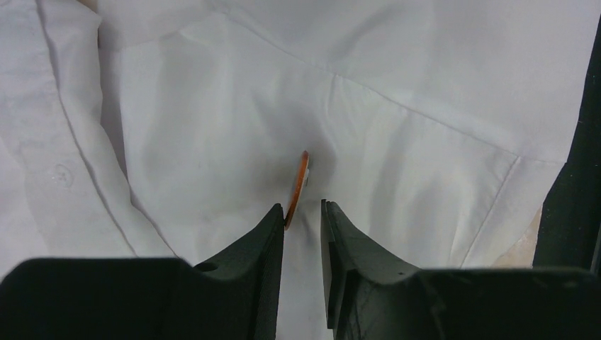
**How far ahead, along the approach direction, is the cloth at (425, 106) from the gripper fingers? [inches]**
Approx. 1.9 in.

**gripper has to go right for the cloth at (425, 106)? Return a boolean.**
True

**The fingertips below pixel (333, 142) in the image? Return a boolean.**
True.

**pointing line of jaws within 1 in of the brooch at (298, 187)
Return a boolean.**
True

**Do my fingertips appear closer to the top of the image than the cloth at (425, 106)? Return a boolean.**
False.

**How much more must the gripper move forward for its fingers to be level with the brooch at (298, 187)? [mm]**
Something like 23 mm.

